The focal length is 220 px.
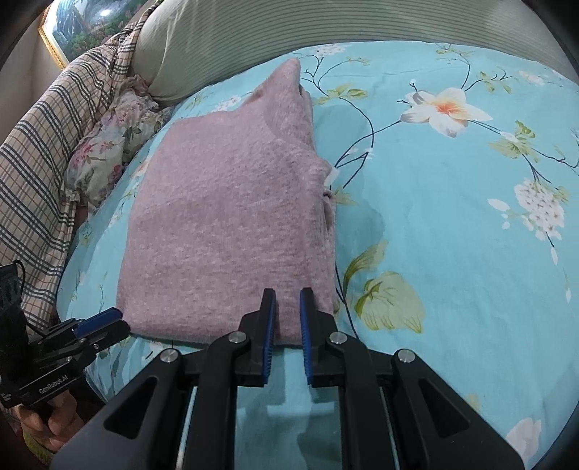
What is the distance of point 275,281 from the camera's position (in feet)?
0.41

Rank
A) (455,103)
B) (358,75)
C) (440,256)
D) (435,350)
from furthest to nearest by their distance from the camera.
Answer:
(358,75) > (455,103) > (440,256) > (435,350)

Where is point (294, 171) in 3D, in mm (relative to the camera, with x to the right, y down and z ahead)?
(2, -45, 138)

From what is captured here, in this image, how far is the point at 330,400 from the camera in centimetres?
9.2

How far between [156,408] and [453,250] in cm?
15.0

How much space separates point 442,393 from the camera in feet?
0.16

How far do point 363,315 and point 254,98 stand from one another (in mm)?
283

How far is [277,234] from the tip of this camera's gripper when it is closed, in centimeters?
4.2

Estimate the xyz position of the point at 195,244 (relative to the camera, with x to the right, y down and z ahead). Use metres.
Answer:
(-0.067, 0.002, 0.148)

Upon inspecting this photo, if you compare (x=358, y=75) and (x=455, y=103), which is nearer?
(x=455, y=103)

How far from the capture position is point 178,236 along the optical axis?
6.18 inches

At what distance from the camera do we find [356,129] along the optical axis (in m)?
0.18

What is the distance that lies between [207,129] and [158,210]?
0.428 ft

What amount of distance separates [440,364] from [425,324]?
0.076ft

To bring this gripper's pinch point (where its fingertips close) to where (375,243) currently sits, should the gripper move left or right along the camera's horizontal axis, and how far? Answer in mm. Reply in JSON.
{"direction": "right", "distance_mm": 48}

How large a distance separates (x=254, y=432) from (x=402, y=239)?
142 millimetres

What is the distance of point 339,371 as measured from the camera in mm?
66

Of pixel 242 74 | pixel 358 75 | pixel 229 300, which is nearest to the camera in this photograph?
pixel 229 300

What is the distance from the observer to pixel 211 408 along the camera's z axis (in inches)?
1.80

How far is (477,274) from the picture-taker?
0.294 feet

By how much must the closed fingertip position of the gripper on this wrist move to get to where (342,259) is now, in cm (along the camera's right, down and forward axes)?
(2.9, -2.6, 0.0)

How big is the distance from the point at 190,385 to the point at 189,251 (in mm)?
102

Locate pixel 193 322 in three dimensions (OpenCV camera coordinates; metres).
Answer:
(-0.063, 0.052, 0.129)

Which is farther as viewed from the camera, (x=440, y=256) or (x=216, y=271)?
(x=216, y=271)

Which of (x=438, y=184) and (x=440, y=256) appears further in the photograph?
(x=438, y=184)

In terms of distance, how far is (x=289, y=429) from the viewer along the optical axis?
0.289 feet

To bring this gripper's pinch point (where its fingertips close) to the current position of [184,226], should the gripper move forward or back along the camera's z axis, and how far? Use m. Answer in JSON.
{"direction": "forward", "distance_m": 0.029}
